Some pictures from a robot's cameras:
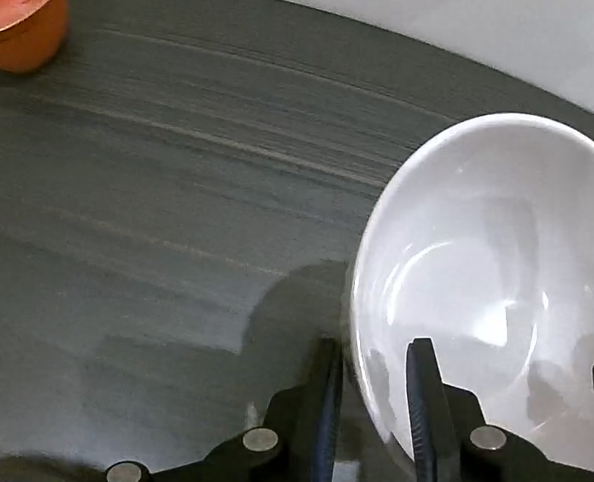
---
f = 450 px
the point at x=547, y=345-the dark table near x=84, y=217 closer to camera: The point at x=547, y=345
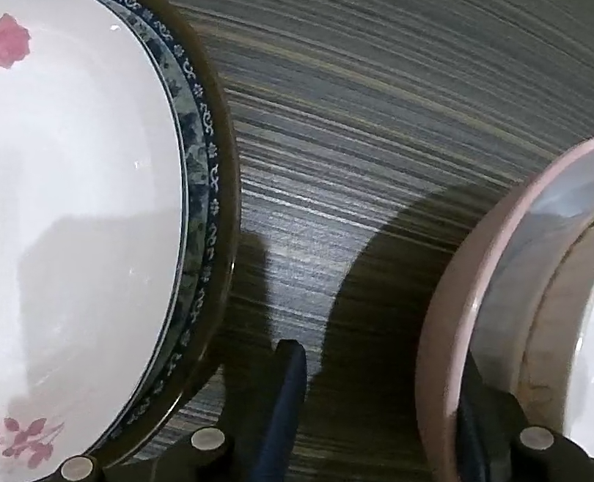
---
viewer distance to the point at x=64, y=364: 0.137 meters
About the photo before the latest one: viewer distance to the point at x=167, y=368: 0.239 meters
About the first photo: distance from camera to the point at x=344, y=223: 0.282 meters
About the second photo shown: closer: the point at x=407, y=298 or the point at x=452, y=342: The point at x=452, y=342
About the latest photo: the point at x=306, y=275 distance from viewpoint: 0.169 meters
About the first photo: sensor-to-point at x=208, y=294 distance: 0.257 meters
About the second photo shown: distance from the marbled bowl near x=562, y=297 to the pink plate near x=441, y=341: 0.030 meters
